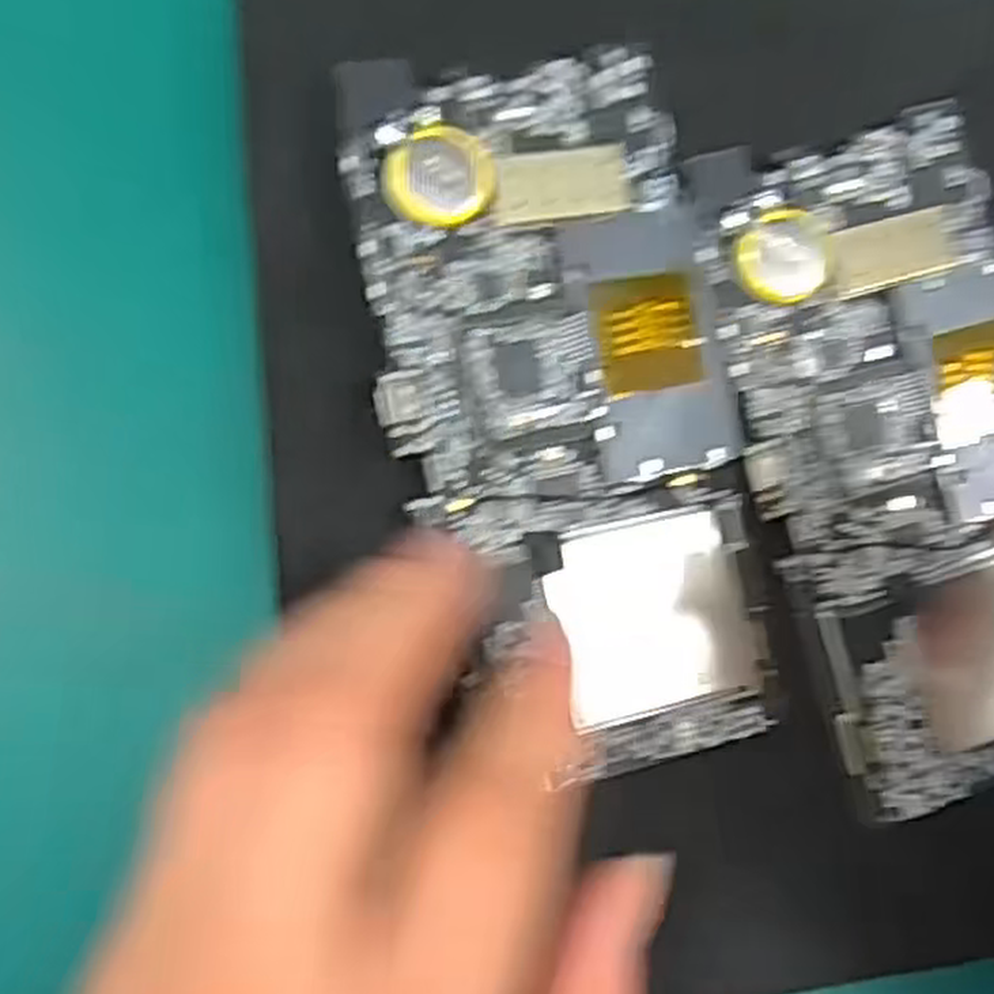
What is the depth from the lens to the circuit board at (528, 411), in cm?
21.4
